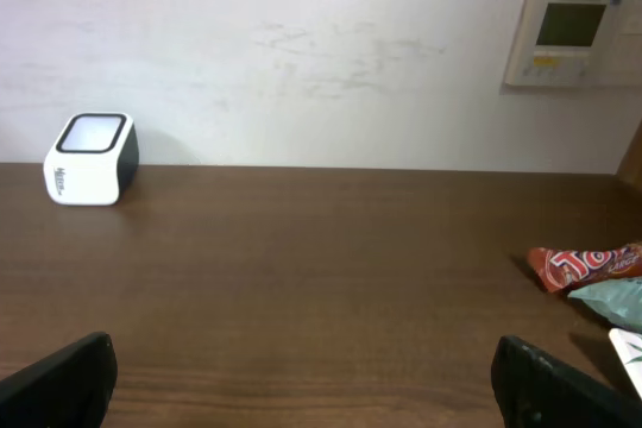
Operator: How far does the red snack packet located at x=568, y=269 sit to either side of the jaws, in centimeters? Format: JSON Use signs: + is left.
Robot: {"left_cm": -25.5}
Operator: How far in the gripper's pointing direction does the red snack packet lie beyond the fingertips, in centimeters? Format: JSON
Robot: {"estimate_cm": 24.2}
